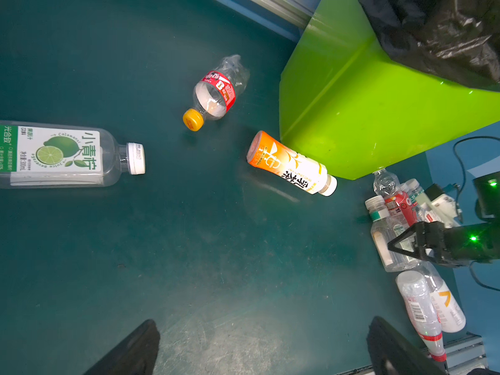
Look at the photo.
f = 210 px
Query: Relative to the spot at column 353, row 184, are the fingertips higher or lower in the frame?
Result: lower
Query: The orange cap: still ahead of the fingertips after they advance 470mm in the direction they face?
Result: no
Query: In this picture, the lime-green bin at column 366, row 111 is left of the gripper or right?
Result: right
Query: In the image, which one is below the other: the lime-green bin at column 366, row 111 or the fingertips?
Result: the fingertips
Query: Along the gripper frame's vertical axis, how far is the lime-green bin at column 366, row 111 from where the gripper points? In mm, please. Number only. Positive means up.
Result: 62
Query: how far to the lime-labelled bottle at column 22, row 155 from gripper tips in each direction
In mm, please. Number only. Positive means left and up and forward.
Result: [262, 29, 170]
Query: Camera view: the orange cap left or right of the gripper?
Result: left
